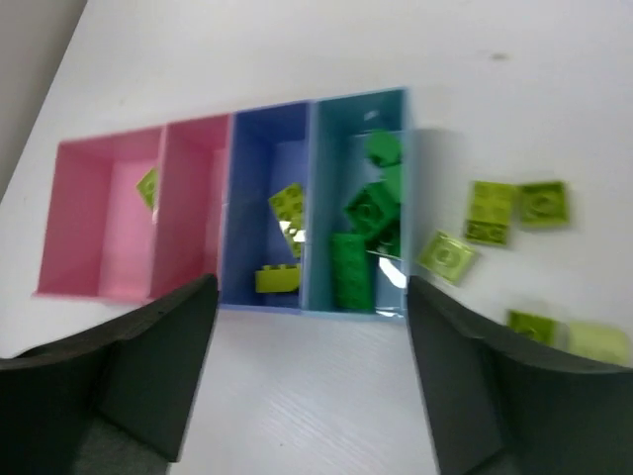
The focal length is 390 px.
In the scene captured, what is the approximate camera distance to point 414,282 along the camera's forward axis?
0.14 metres

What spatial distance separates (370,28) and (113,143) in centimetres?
29.2

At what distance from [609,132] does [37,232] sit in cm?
64.6

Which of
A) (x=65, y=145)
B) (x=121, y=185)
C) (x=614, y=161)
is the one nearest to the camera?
(x=614, y=161)

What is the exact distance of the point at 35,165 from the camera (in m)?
0.54

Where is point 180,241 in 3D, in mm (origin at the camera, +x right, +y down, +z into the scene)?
(-138, 7, 370)

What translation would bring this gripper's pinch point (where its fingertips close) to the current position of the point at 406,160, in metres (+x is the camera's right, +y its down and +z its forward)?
(0.062, -0.071, 0.123)

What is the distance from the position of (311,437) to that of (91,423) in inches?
11.80

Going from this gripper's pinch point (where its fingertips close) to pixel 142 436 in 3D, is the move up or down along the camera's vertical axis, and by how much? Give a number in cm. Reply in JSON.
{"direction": "down", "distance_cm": 2.8}

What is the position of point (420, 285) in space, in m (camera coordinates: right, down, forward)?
(0.032, 0.017, 0.129)

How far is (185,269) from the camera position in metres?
0.38

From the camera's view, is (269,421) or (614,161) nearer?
(614,161)

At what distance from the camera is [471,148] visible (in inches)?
12.76

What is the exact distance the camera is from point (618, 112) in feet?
0.95

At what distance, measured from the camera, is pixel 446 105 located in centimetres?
33.8

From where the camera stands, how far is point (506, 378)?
0.07m

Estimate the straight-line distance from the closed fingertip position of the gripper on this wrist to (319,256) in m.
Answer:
0.15

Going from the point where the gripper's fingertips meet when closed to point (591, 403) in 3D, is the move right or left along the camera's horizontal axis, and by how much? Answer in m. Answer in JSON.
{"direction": "right", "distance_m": 0.038}

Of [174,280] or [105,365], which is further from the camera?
[174,280]

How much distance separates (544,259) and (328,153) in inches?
7.36

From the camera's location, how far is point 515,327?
27.3 centimetres

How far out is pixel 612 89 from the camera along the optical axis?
0.29 meters

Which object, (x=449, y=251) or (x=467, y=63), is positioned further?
(x=467, y=63)

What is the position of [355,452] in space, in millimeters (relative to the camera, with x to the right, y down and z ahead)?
(25, 179, 317)

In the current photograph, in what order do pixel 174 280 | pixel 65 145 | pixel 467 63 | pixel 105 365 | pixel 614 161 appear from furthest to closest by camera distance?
pixel 65 145
pixel 174 280
pixel 467 63
pixel 614 161
pixel 105 365

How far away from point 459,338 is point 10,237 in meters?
0.65

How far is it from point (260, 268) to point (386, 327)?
12.6 cm
